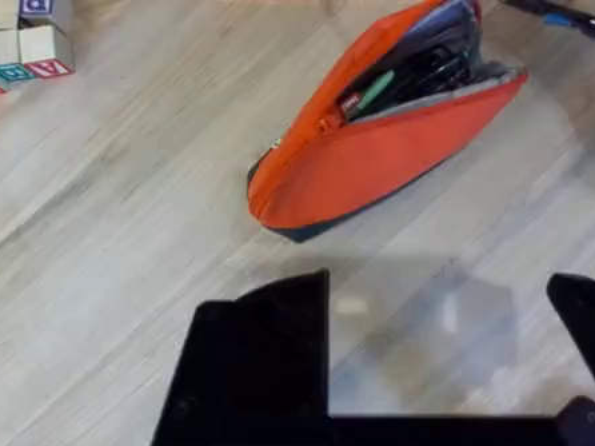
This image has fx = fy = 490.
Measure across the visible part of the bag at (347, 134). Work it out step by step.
Actual size: about 21.8 cm
Edges: (248, 205), (481, 40)
Apparent size = sqrt((481 - 248)^2 + (205 - 40)^2) = 286 px
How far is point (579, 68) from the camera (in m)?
0.42
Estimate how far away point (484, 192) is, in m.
0.42
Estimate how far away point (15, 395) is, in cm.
41.0
